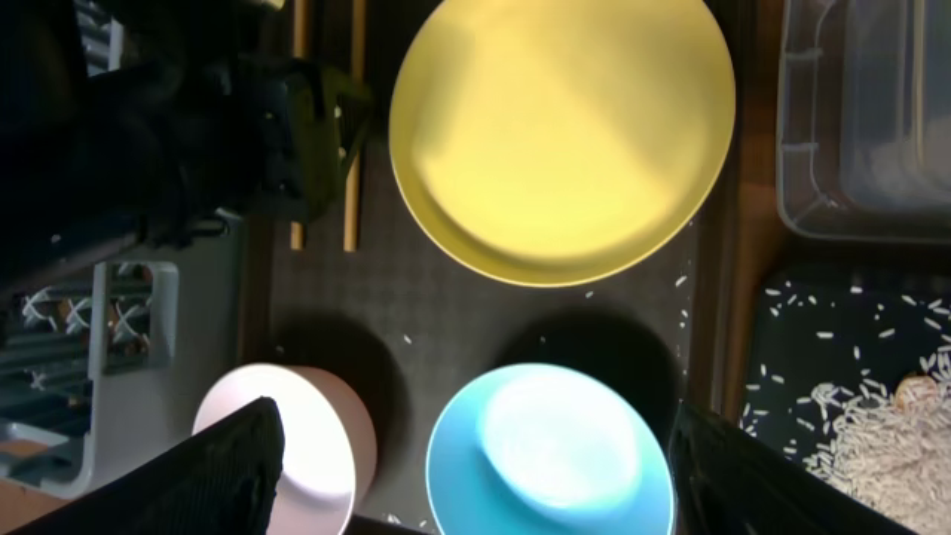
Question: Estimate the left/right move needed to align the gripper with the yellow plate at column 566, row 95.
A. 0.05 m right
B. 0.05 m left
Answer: A.

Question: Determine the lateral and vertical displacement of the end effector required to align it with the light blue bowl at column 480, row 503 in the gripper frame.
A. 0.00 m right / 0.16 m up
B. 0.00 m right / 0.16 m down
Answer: B.

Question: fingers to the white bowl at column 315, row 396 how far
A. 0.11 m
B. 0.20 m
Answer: B.

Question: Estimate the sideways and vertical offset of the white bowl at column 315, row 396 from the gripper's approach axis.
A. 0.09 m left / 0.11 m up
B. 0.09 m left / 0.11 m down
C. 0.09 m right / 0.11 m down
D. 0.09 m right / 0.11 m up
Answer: B.

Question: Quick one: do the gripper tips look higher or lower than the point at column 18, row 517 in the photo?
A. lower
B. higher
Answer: B.

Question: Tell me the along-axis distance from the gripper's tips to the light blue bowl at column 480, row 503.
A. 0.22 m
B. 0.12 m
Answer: B.

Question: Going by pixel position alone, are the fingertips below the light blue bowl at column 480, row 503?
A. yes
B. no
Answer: B.

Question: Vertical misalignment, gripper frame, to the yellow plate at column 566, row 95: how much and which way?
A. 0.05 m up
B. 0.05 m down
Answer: A.

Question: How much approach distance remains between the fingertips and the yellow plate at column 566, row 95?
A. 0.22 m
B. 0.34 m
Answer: A.

